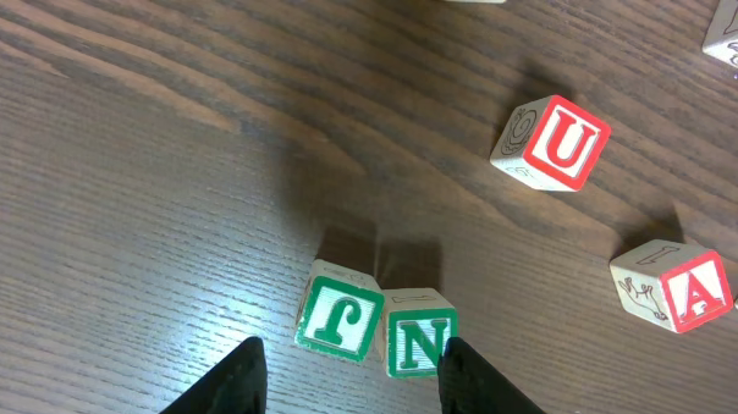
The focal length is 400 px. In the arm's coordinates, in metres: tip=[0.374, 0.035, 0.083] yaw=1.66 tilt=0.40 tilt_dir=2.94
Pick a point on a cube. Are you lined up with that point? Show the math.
Cube: at (342, 301)
Going straight down, the gripper lands at: (327, 294)
Error right in the image ~ 0.007 m
Error up in the image ~ -0.003 m
Image right, in the arm's axes = (cos(yaw), sin(yaw)) = (cos(1.66), sin(1.66)) = (-0.089, 0.996)
Image up, in the arm's axes = (-sin(yaw), cos(yaw)) = (-0.996, -0.089)
Move = error right * image right + error up * image up = 0.007 * (-0.089, 0.996) + (-0.003) * (-0.996, -0.089) = (0.002, 0.007) m
New position = tip + move = (0.374, 0.035) + (0.002, 0.007) = (0.376, 0.042) m
Distance to move = sqrt(0.002**2 + 0.007**2) = 0.007 m
Lined up (within 0.02 m)? 0.007 < 0.02, so yes
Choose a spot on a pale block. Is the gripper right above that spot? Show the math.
Pale block: at (715, 44)
Going straight down, the gripper lands at: (327, 294)
Error right in the image ~ 0.187 m
Error up in the image ~ 0.114 m
Image right, in the arm's axes = (cos(yaw), sin(yaw)) = (cos(1.66), sin(1.66)) = (-0.089, 0.996)
Image up, in the arm's axes = (-sin(yaw), cos(yaw)) = (-0.996, -0.089)
Move = error right * image right + error up * image up = 0.187 * (-0.089, 0.996) + 0.114 * (-0.996, -0.089) = (-0.130, 0.176) m
New position = tip + move = (0.374, 0.035) + (-0.130, 0.176) = (0.244, 0.211) m
Distance to move = sqrt((-0.130)**2 + 0.176**2) = 0.219 m
Lined up (within 0.02 m)? 0.219 >= 0.02, so no
